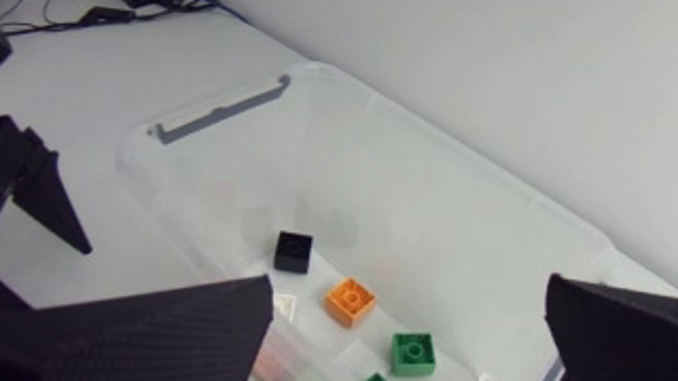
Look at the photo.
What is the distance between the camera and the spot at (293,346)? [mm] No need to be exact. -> about 197 mm
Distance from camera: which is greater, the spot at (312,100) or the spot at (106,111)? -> the spot at (106,111)
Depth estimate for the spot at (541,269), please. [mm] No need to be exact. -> about 301 mm
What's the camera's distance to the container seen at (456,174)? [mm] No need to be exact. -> about 325 mm
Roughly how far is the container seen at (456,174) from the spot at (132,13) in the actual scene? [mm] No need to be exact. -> about 744 mm
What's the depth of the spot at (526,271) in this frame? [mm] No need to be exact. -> about 309 mm
